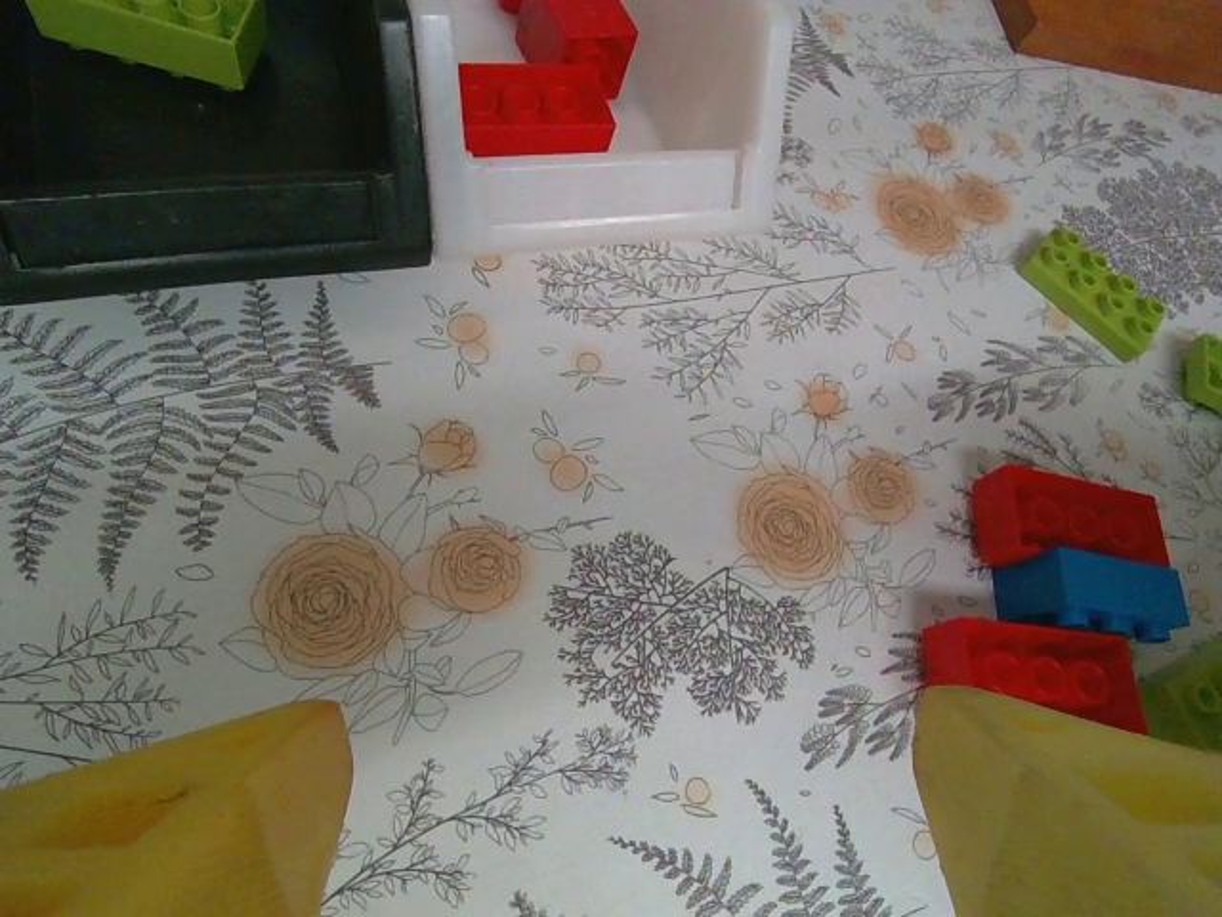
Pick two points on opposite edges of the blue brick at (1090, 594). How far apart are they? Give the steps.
True size: about 2.4 cm
Edges: (1086, 627), (1097, 555)
Apparent size = sqrt((1097 - 1086)^2 + (627 - 555)^2) = 73 px
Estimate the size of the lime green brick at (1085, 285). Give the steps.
True size: about 6.3 cm
Edges: (1038, 246), (1151, 340)
Apparent size = sqrt((1151 - 1038)^2 + (340 - 246)^2) = 147 px
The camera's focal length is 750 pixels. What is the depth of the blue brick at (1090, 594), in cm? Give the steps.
Distance from the camera = focal length * true size / apparent size = 750 * 2.4 / 73 = 24.7 cm
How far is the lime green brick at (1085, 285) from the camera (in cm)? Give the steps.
Distance from the camera = focal length * true size / apparent size = 750 * 6.3 / 147 = 32.1 cm
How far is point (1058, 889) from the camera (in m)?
0.065
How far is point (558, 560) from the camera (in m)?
0.228
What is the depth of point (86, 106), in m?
0.243
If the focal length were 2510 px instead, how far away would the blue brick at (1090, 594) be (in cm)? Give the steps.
Distance from the camera = focal length * true size / apparent size = 2510 * 2.4 / 73 = 82.5 cm
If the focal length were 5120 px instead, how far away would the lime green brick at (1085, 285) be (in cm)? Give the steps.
Distance from the camera = focal length * true size / apparent size = 5120 * 6.3 / 147 = 219.4 cm
